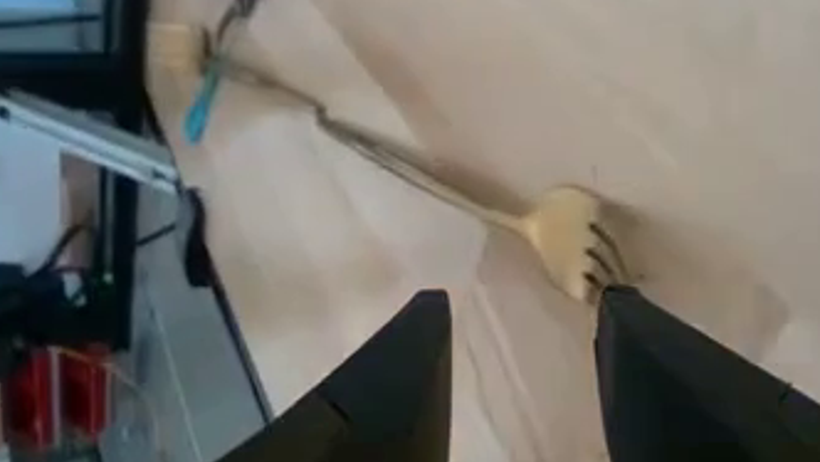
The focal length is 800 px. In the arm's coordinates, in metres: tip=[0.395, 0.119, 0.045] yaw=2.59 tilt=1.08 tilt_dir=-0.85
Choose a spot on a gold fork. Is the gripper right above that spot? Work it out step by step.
Gold fork: at (564, 226)
Spot straight below the gripper: (784, 276)
Offset right in the image ≈ -0.056 m
Offset up in the image ≈ 0.002 m
Image right, in the arm's axes = (cos(yaw), sin(yaw)) = (cos(2.59), sin(2.59)) = (-0.852, 0.524)
Image up, in the arm's axes = (-sin(yaw), cos(yaw)) = (-0.524, -0.852)
Move = offset right × image right + offset up × image up = -0.056 × (-0.852, 0.524) + 0.002 × (-0.524, -0.852) = (0.047, -0.031) m
Goal = tip + move = (0.395, 0.119) + (0.047, -0.031) = (0.442, 0.088) m
Distance to move = √(0.047² + (-0.031)²) = 0.056 m
Lined up (within 0.02 m)? 0.056 ≥ 0.02, so no
